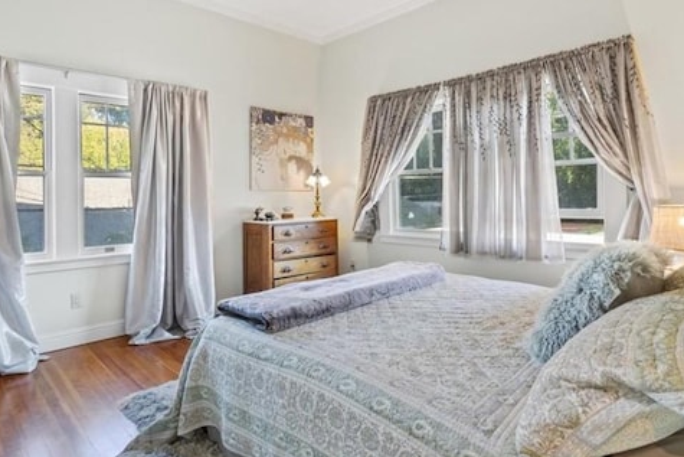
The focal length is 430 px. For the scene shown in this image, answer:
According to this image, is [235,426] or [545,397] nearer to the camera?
[545,397]

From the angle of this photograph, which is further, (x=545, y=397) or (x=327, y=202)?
(x=327, y=202)

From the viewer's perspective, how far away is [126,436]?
2.11 metres

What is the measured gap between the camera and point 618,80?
113 inches

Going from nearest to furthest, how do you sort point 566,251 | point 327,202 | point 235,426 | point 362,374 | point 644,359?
1. point 644,359
2. point 362,374
3. point 235,426
4. point 566,251
5. point 327,202

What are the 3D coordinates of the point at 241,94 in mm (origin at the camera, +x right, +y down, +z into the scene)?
(-1017, -1347, 4176)

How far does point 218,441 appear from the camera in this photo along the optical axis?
6.31 feet

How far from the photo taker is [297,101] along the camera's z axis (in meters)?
4.69

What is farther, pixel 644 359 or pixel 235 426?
pixel 235 426

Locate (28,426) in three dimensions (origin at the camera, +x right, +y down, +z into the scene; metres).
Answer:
(-1.62, 1.01, 2.15)

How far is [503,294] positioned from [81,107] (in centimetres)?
333

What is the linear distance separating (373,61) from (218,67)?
1.57m

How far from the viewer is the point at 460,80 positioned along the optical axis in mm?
3659

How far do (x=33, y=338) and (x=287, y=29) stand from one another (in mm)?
3660

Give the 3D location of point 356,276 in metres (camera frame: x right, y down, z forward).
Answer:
(0.08, 0.28, 2.59)

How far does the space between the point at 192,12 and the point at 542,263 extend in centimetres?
367

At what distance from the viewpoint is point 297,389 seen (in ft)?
4.87

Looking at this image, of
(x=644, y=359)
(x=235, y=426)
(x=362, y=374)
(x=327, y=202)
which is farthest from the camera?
(x=327, y=202)

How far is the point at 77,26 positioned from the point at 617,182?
13.5 ft

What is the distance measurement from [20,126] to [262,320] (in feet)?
8.34

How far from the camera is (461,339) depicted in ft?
5.69

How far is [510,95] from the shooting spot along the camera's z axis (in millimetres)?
3378

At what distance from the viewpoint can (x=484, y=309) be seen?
7.11 ft
